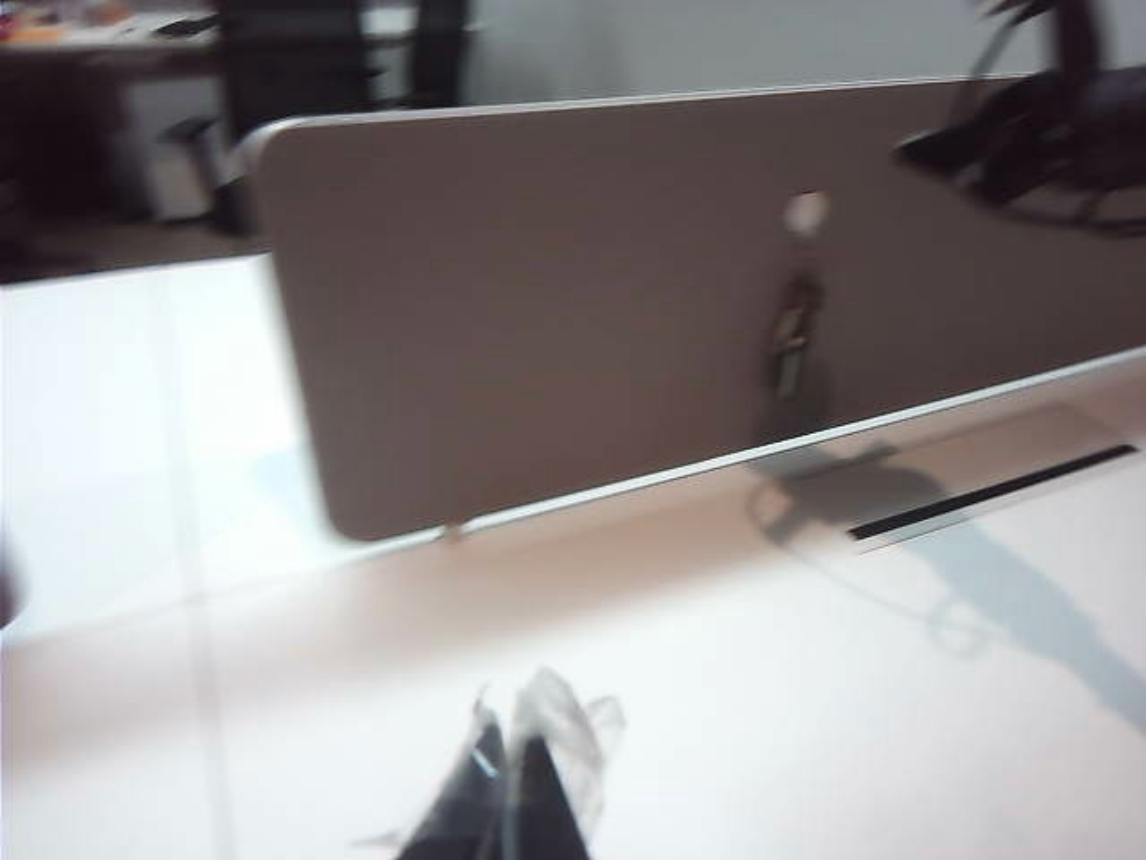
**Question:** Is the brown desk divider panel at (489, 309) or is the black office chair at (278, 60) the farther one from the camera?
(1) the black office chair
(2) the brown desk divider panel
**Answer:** (1) the black office chair

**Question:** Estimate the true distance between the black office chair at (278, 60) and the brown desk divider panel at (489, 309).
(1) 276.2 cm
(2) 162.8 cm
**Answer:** (1) 276.2 cm

